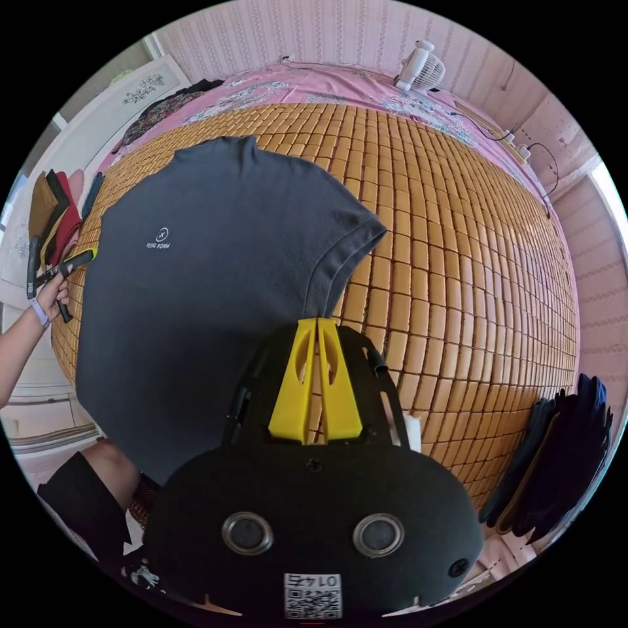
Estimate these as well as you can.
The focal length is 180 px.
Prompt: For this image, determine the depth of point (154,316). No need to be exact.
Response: about 0.20 m

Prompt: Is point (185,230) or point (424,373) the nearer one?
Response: point (424,373)

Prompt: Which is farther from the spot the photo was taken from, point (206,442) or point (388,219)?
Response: point (388,219)

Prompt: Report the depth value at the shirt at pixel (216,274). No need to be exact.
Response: about 0.21 m

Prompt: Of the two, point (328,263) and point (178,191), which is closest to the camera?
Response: point (328,263)

